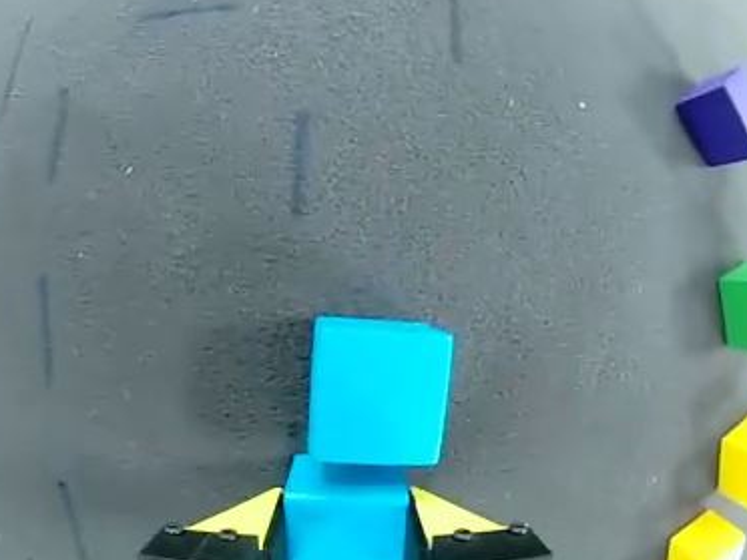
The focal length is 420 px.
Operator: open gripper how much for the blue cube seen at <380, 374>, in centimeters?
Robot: 3.0
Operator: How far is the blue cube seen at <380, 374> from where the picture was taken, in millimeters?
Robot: 89
